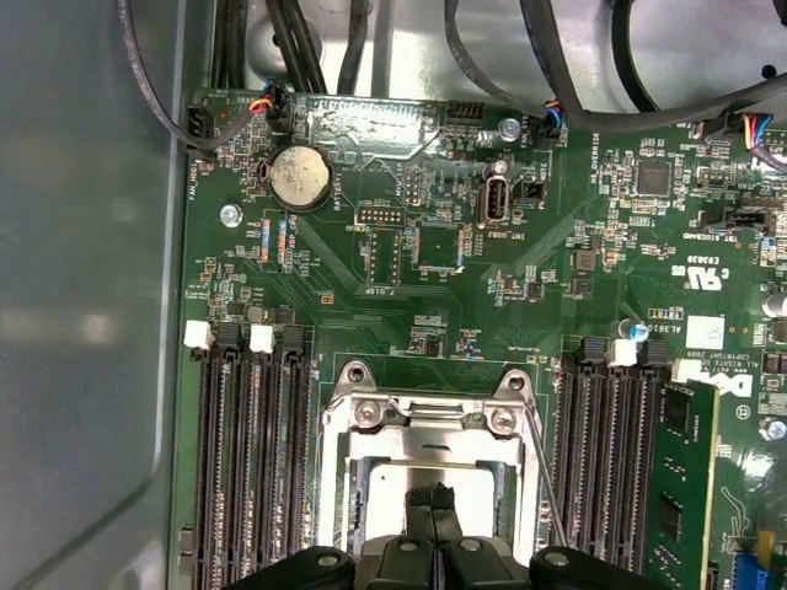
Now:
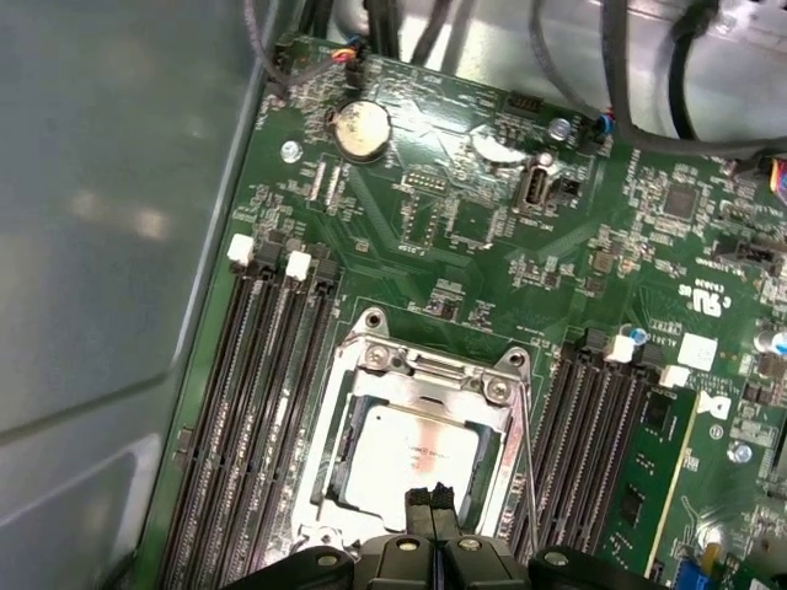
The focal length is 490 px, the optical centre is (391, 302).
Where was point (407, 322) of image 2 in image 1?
[392, 369]
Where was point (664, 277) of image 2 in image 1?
[653, 261]
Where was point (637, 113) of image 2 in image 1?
[587, 93]
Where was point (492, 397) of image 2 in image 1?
[498, 430]
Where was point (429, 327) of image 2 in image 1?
[417, 369]
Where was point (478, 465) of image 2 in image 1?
[500, 502]
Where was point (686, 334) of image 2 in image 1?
[690, 317]
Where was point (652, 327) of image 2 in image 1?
[652, 317]
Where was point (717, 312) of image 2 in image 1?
[717, 286]
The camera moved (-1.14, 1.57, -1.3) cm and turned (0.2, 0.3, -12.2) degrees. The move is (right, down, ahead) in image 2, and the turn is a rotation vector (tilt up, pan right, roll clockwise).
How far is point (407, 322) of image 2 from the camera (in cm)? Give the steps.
Same point in image 1: (392, 369)
Lens distortion: small
Without the rotation = (392, 369) rotated by (-0.2, -0.3, 12.2) degrees = (375, 369)
Parallax in y = 369 - 322 = 47 px
Pixels from centre = 369 - 302 = 67 px
Depth = (focal length * move down - pixels from centre * move ahead) / parallax = (490 * 1.57 - 67 * (-1.3)) / 47 = (769.3 - (-87.1)) / 47 = 856.4 / 47 = 18.2 cm
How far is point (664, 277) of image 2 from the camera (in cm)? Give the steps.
Same point in image 1: (653, 261)
Lens distortion: small
Without the rotation = (653, 261) rotated by (-0.2, -0.3, 12.2) degrees = (652, 319)
Parallax in y = 319 - 277 = 42 px
Pixels from centre = 319 - 302 = 17 px
Depth = (focal length * move down - pixels from centre * move ahead) / parallax = (490 * 1.57 - 17 * (-1.3)) / 42 = (769.3 - (-22.1)) / 42 = 791.4 / 42 = 18.8 cm
